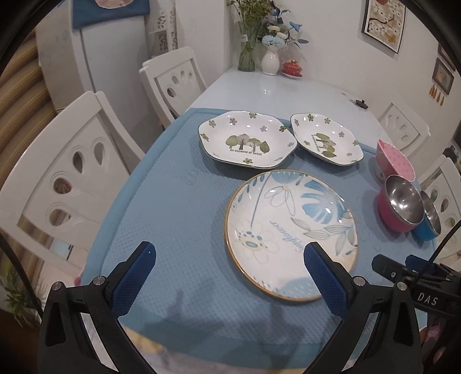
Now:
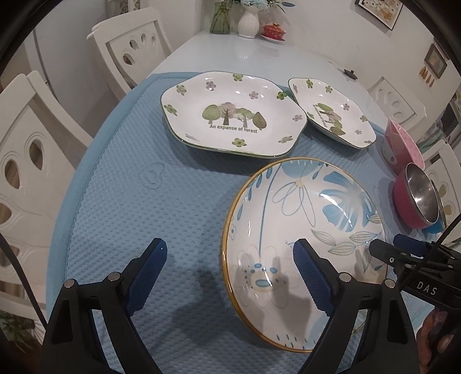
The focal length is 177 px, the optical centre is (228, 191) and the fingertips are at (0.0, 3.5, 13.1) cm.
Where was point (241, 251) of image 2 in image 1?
[238, 221]
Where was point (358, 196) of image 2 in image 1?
[333, 198]
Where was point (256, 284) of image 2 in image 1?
[246, 243]
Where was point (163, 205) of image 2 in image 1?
[195, 194]
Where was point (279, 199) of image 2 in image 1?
[269, 196]
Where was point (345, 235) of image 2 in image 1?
[320, 226]
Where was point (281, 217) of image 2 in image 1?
[269, 207]
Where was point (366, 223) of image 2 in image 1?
[339, 219]
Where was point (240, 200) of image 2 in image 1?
[241, 190]
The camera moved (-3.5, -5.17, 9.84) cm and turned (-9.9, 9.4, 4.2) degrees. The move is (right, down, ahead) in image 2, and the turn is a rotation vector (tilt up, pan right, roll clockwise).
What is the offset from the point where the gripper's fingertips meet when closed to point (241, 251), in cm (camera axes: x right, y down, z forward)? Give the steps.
Match in image 1: (238, 221)
Lens distortion: small
Without the rotation = (238, 221) rotated by (9.9, -9.4, -4.2) degrees = (210, 190)
Disparity in y = 190 − 251 = -61 px
Pixels from centre = 190 − 191 = -1 px
Depth = (focal length × move down − pixels from centre × move ahead) ÷ disparity = (177 × (-5.17) − (-1) × 9.84) ÷ (-61) = (-915.09 − (-9.84)) ÷ (-61) = -905.25 ÷ (-61) = 14.8 cm
Right of the camera ≈ 1.1 cm
Down from the camera ≈ 5.2 cm
From the fingertips = (right, down, depth) − fingertips = (1.1, 5.2, 14.8) − (0.0, 3.5, 13.1) = (1.1, 1.7, 1.7) cm
Between the fingers? no
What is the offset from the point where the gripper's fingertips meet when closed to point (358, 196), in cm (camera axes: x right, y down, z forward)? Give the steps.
Match in image 1: (333, 198)
Lens distortion: too large to triangulate
Depth ≈ 17.8 cm
Right of the camera ≈ 16.2 cm
Down from the camera ≈ 0.5 cm
From the fingertips = (right, down, depth) − fingertips = (16.2, 0.5, 17.8) − (0.0, 3.5, 13.1) = (16.2, -3.0, 4.7) cm
Between the fingers? no
